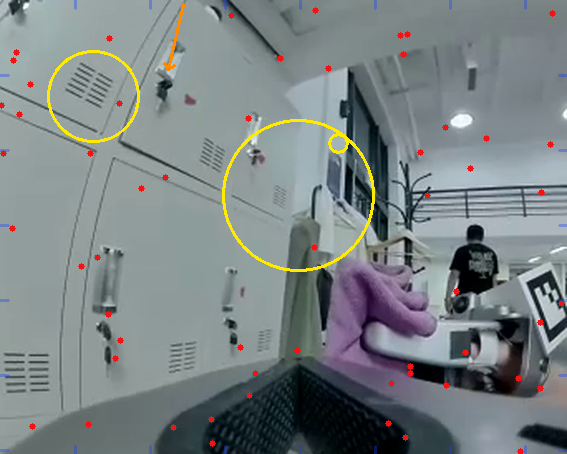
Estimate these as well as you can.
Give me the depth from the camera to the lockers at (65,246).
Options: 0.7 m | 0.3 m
0.3 m
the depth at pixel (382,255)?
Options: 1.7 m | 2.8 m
1.7 m
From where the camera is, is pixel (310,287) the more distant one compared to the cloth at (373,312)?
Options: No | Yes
Yes
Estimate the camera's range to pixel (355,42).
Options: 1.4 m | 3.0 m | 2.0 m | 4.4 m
1.4 m
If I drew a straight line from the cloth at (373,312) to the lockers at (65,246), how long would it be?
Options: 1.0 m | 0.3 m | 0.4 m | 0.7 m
0.4 m
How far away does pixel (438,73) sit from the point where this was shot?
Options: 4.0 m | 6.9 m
4.0 m
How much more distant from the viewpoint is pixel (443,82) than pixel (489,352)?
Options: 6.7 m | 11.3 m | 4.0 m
4.0 m
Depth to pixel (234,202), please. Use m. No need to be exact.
0.6 m
